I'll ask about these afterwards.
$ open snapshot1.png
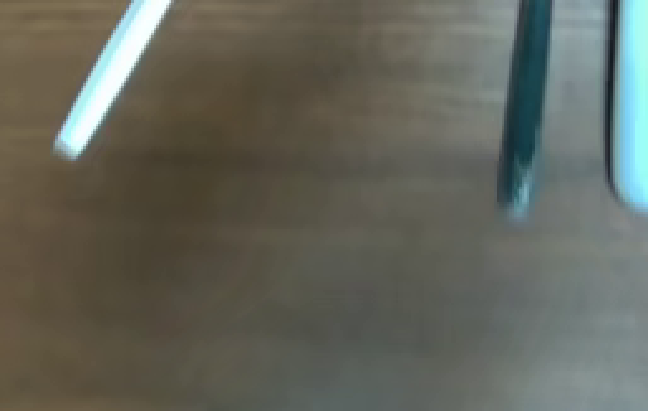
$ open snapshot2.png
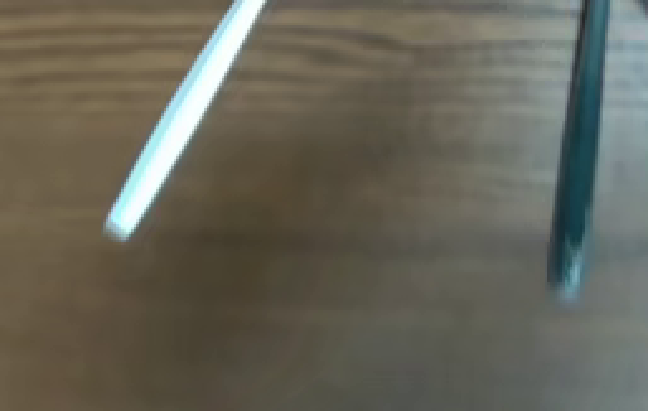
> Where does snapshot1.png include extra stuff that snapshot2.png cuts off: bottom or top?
bottom
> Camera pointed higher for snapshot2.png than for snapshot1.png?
yes
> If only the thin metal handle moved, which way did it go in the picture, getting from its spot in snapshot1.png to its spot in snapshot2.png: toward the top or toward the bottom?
toward the bottom
